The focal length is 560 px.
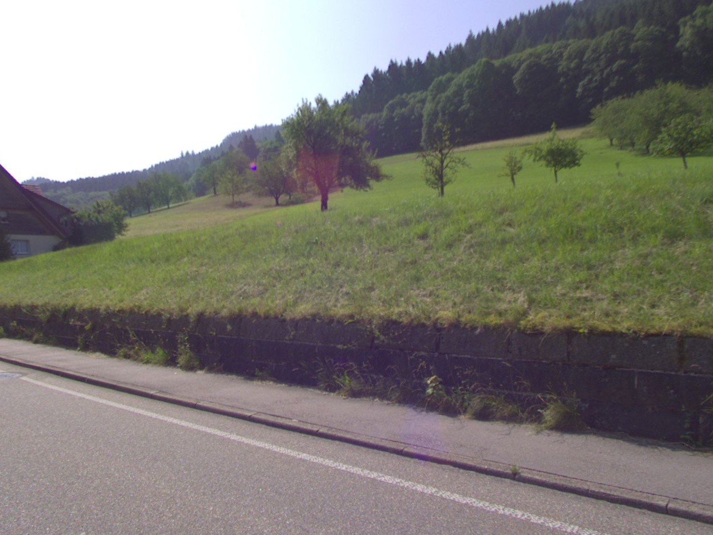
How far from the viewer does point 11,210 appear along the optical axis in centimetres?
4998

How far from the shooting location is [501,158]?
5948 centimetres

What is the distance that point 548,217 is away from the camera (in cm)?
839

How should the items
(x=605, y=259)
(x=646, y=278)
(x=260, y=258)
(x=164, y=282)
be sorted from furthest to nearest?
(x=164, y=282)
(x=260, y=258)
(x=605, y=259)
(x=646, y=278)

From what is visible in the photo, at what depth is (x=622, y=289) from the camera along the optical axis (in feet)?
19.7

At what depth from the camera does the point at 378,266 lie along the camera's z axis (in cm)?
864

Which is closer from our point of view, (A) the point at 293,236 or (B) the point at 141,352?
(B) the point at 141,352

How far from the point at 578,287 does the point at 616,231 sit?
1.50m

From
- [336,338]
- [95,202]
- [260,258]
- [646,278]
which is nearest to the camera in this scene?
[646,278]

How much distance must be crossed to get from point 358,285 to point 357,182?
138ft

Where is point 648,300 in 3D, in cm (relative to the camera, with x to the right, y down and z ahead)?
(280, 31, 577)

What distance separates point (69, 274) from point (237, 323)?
948cm

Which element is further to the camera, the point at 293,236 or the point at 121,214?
the point at 121,214

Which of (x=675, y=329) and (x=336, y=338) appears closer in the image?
(x=675, y=329)

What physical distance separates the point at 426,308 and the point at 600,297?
6.05 ft

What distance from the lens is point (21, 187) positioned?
57388 mm

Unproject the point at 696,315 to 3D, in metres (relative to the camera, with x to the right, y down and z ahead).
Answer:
(2.98, 0.42, 5.30)

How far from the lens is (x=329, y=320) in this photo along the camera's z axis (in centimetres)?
753

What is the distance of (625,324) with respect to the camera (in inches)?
216

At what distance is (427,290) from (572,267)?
1670 mm

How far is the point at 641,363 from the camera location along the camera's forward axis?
5.31m

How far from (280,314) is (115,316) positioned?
4.93 m

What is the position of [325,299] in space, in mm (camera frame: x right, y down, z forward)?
(-450, 441, 7928)
